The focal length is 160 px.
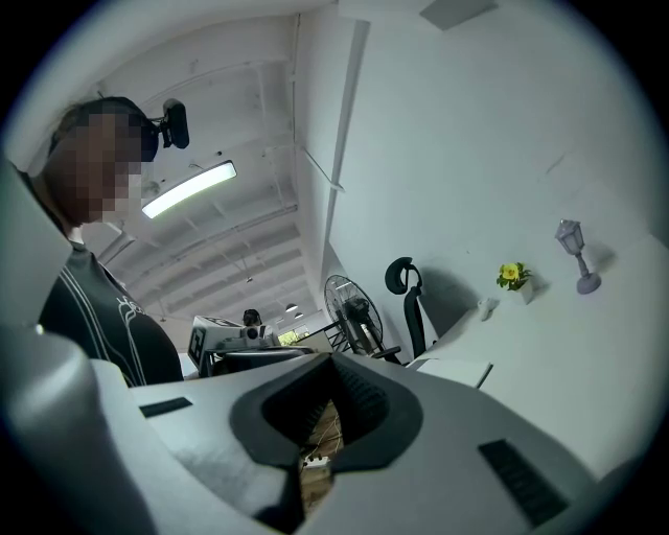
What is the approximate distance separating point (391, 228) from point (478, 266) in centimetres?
56.5

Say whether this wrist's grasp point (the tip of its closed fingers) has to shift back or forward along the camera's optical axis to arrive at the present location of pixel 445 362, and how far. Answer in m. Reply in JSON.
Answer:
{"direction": "forward", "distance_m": 0.270}

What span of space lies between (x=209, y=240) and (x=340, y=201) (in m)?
2.52

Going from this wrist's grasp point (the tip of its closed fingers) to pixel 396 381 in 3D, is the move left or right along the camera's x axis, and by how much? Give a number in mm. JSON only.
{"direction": "right", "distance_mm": 38}

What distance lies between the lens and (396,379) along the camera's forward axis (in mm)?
67

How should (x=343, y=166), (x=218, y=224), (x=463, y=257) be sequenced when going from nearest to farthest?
(x=463, y=257), (x=343, y=166), (x=218, y=224)

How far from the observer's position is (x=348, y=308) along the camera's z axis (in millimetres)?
1384

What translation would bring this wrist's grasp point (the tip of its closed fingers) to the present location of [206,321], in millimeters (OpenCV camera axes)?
(-178, 24, 77)

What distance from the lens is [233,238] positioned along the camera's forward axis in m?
3.00

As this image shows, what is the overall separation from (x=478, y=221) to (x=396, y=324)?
3.745 feet

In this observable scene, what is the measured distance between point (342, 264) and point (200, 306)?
476.8cm

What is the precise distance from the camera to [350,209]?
136.0 cm

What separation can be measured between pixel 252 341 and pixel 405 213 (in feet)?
2.95

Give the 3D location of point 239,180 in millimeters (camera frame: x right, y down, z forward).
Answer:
(-1453, -1343, 2024)

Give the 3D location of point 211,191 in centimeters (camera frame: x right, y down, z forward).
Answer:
(-186.8, -115.6, 190.1)

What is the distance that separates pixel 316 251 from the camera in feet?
9.73

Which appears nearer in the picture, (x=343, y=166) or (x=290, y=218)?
(x=343, y=166)

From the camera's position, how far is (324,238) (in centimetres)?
221.4

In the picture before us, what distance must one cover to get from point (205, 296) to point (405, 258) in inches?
202.78

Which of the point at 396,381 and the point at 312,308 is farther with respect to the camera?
the point at 312,308

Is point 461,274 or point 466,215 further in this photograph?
point 461,274

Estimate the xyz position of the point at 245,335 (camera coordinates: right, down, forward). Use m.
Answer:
(-0.131, 0.100, 0.203)

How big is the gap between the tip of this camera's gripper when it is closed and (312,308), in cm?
532.0

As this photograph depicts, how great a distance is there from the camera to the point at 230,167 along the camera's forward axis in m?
1.33

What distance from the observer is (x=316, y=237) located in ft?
8.57

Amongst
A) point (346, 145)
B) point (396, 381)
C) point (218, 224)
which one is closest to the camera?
point (396, 381)

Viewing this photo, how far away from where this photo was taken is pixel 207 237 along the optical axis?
7.644 feet
